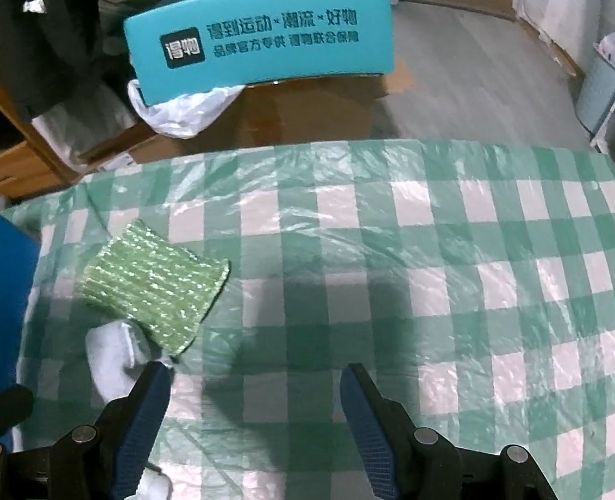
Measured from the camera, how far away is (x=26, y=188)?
0.705m

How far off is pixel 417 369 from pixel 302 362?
0.080m

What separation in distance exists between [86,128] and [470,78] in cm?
109.5

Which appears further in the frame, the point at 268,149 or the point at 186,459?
the point at 268,149

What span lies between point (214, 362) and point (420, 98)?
886mm

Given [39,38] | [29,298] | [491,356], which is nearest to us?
[491,356]

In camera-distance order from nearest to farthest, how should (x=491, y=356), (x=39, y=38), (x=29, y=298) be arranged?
(x=491, y=356)
(x=29, y=298)
(x=39, y=38)

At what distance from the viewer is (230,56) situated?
1.220ft

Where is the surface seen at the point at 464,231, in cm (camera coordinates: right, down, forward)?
(12.4, -1.7, 24.3)

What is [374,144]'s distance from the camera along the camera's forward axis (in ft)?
0.850

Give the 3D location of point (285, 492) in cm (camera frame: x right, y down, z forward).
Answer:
(-0.8, 15.5, 17.5)

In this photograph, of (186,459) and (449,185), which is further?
(449,185)

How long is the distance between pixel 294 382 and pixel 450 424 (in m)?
0.113

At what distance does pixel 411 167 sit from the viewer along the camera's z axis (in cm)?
25.6

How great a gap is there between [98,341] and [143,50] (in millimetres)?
372

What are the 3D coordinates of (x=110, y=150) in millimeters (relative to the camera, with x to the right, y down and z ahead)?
(-452, -250, 670)

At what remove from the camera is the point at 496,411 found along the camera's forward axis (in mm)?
191

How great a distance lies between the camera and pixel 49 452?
0.050 metres

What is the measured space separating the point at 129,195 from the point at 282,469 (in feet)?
0.825

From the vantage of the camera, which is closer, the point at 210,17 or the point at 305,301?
the point at 305,301

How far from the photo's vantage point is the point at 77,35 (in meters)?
0.346

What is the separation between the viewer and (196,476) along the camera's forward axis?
0.178 m

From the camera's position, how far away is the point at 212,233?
0.826 feet
